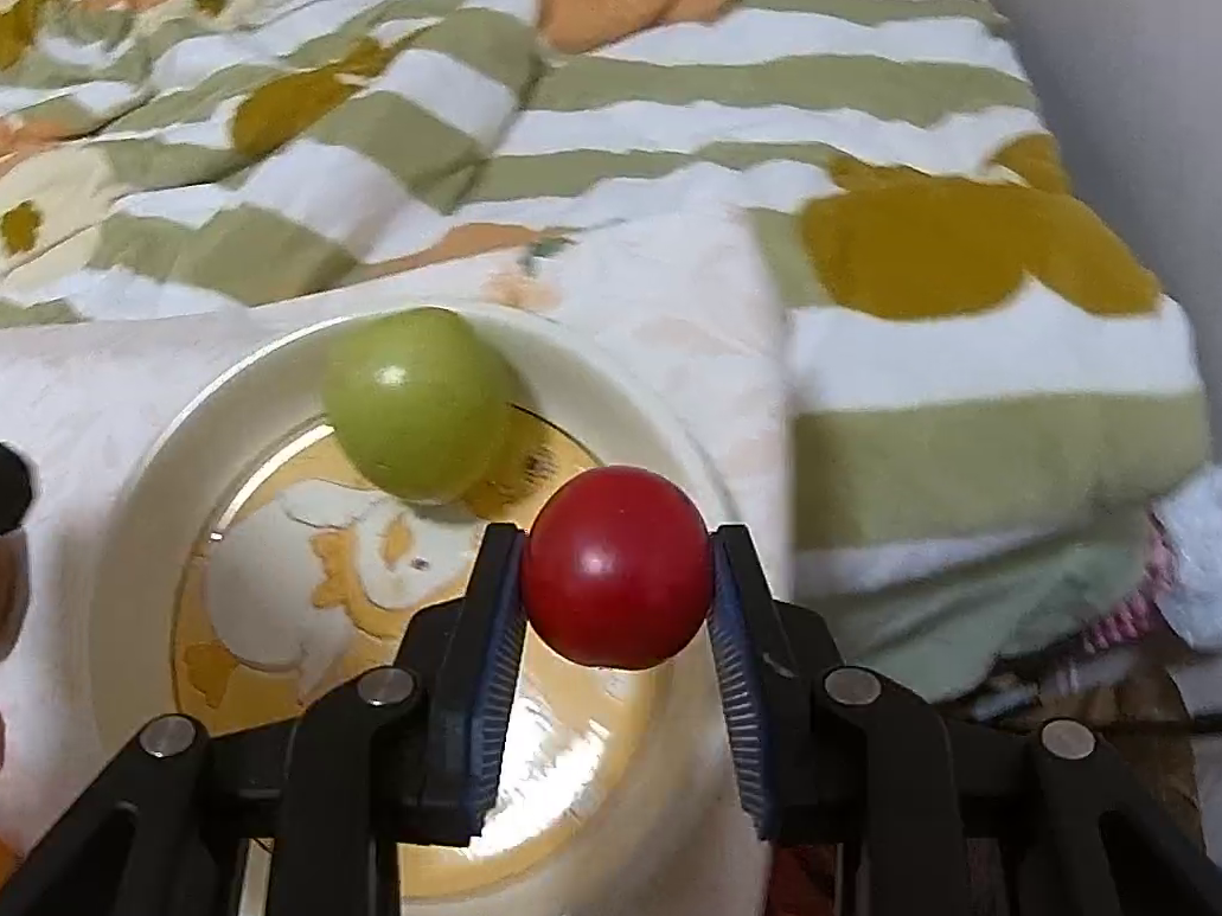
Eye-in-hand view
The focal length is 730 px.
Q: Please check if the red fruit's width goes beyond 7 centimetres. True or false?
A: False
